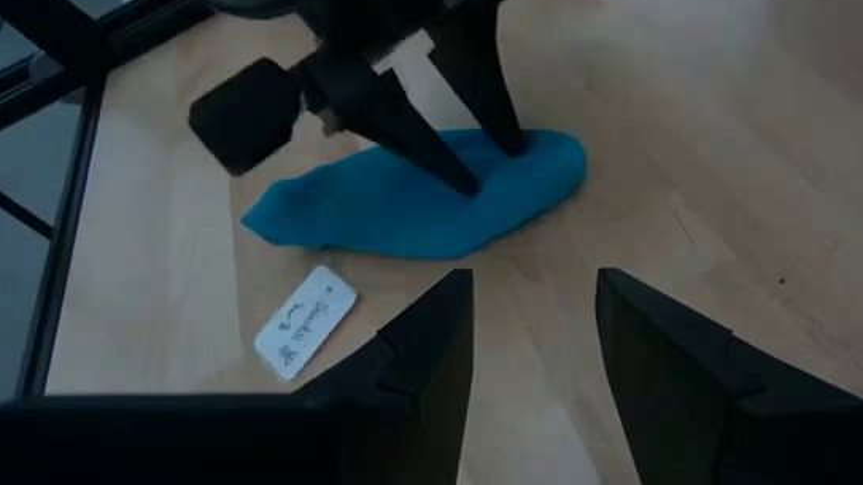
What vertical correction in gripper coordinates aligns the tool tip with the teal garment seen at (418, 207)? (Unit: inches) Go 1.6 in down.
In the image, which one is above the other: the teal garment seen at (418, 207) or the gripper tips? The teal garment seen at (418, 207) appears above the gripper tips in the image.
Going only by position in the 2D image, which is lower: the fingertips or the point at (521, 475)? In the 2D image, the point at (521, 475) appears lower than the fingertips.
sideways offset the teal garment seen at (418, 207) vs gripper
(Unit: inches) That's 1.7 in left.
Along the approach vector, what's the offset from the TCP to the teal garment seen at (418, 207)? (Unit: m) About 0.150 m along the axis.
